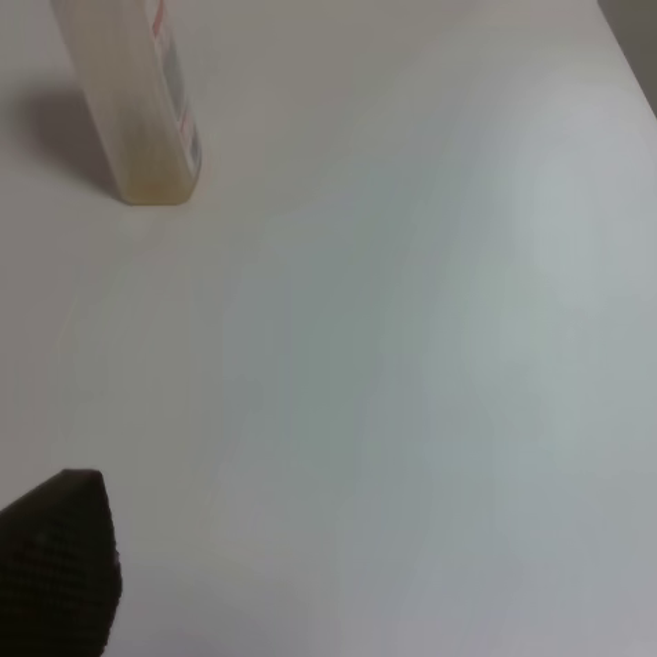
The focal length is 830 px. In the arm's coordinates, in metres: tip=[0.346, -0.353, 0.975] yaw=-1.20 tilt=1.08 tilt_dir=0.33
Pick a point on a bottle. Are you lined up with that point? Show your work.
Bottle: pixel (133, 101)
Where the gripper would land if it went straight down: below the image
Error right in the image ≈ -0.147 m
Error up in the image ≈ 0.311 m
Image right, in the arm's axes = (cos(yaw), sin(yaw)) = (cos(-1.20), sin(-1.20)) = (0.362, -0.932)
Image up, in the arm's axes = (-sin(yaw), cos(yaw)) = (0.932, 0.362)
Move = error right * image right + error up * image up = -0.147 * (0.362, -0.932) + 0.311 * (0.932, 0.362) = (0.237, 0.250) m
New position = tip + move = (0.346, -0.353) + (0.237, 0.250) = (0.583, -0.103) m
Distance to move = sqrt(0.237^2 + 0.250^2) = 0.344 m
Lined up (within 0.02 m)? 0.344 >= 0.02, so no
